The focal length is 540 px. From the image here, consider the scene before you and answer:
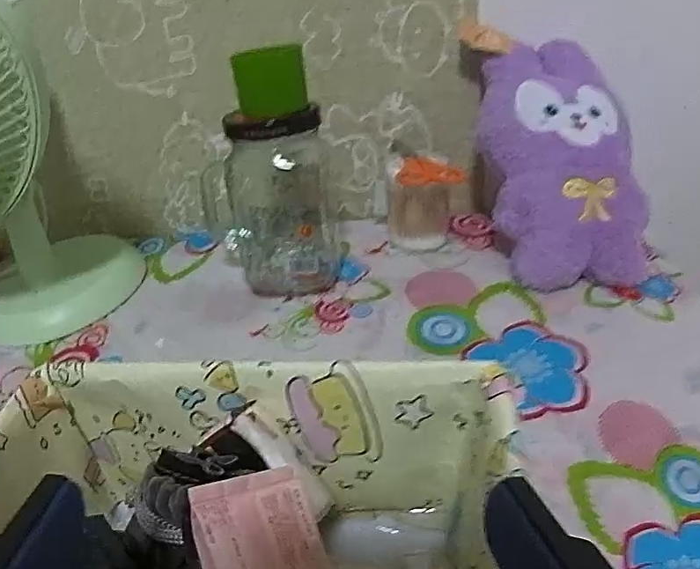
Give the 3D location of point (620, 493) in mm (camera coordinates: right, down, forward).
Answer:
(142, 102, 239)

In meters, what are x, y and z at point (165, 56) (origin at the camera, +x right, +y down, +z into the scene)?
(-0.166, -0.217, 0.456)

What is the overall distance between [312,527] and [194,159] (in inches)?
16.95

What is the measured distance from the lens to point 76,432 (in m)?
0.21

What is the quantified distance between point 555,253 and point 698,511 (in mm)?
216

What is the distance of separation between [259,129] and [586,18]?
13.09 inches

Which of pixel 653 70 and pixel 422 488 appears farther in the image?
pixel 653 70

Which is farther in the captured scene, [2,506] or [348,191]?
[348,191]

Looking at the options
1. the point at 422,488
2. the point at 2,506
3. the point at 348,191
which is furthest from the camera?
the point at 348,191

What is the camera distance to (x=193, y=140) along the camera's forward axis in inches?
19.68

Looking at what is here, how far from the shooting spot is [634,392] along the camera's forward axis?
0.30m

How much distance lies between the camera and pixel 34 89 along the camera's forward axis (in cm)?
28.6

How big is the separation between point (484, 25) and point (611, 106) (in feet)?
0.43

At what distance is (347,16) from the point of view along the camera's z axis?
443 millimetres

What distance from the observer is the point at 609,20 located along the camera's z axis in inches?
17.04

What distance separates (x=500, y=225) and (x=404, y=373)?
10.46 inches

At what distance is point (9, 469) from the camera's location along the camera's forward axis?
0.563 ft

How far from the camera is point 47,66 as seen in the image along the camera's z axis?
45.0 centimetres

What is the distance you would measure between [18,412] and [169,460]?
0.269 feet

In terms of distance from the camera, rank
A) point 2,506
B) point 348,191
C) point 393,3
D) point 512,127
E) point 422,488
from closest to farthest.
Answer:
1. point 2,506
2. point 422,488
3. point 512,127
4. point 393,3
5. point 348,191

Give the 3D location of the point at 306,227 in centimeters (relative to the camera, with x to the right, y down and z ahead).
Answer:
(-3.1, -4.1, 39.0)

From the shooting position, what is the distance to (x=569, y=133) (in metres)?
0.39

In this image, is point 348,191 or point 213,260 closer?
point 213,260
